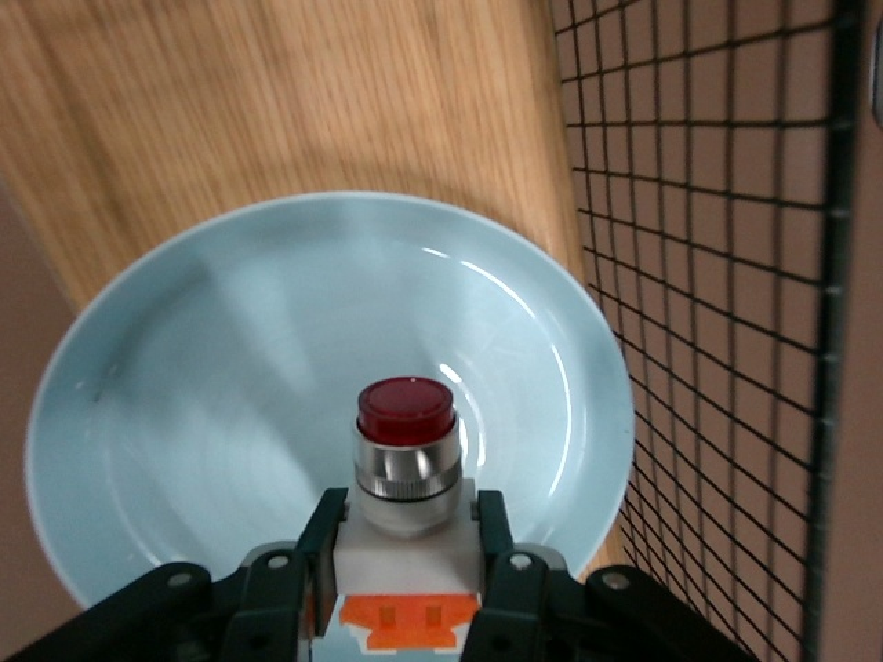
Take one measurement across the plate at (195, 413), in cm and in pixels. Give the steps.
Physical size ≈ 16.8 cm
Edges: (33, 411), (624, 369)
Size in pixels = √((624 − 33)² + (411 − 369)²) = 592 px
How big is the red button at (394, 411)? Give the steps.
Physical size ≈ 2.2 cm
Edges: (359, 411), (453, 411)
Size in pixels = 453 − 359 = 94 px
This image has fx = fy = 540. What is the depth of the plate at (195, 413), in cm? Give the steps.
Depth = focal length × physical size / size in pixels = 540 × 16.8 / 592 = 15.3 cm
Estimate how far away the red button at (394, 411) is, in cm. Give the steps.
Depth = focal length × physical size / size in pixels = 540 × 2.2 / 94 = 12.6 cm
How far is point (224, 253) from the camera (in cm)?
14.3
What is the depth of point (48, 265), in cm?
14.8
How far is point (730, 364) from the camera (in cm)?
12.6
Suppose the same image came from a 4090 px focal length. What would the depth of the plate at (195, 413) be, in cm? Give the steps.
Depth = focal length × physical size / size in pixels = 4090 × 16.8 / 592 = 116.1 cm
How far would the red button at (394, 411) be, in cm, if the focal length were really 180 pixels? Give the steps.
Depth = focal length × physical size / size in pixels = 180 × 2.2 / 94 = 4.2 cm
